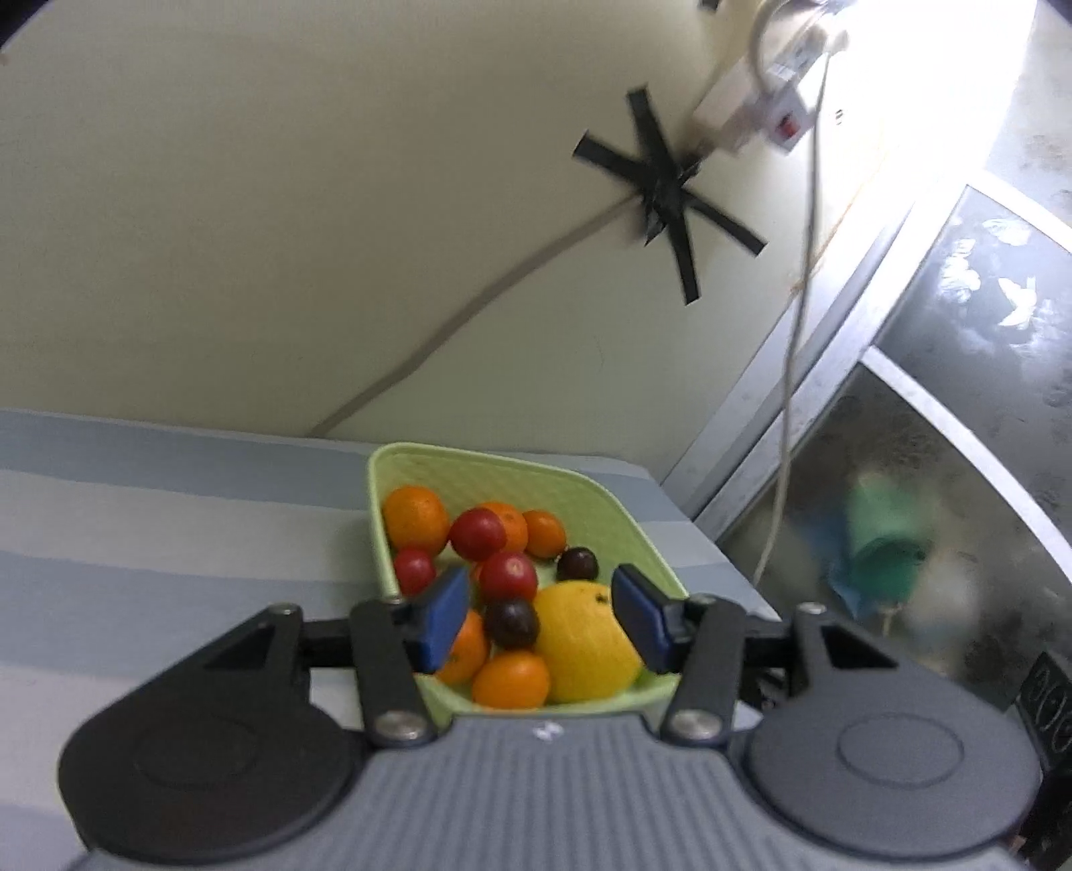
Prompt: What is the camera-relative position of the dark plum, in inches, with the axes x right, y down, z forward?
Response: (-0.6, 2.8, 8.0)

